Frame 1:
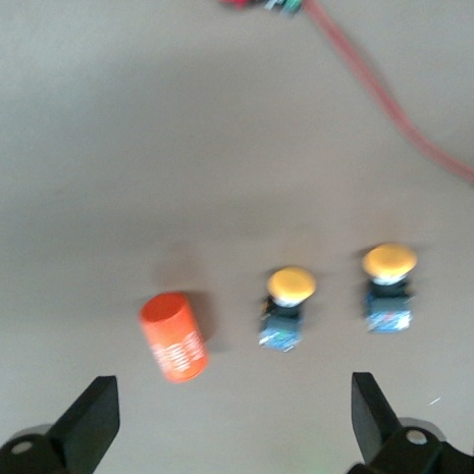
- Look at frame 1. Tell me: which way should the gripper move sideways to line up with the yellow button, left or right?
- Right
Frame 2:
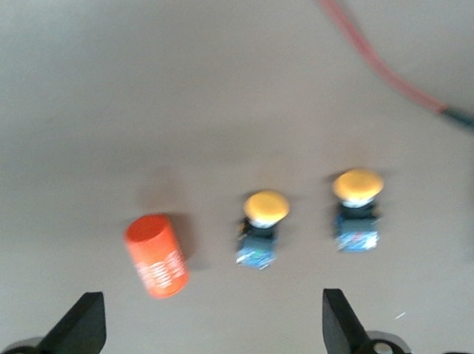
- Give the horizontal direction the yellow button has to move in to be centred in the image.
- Left
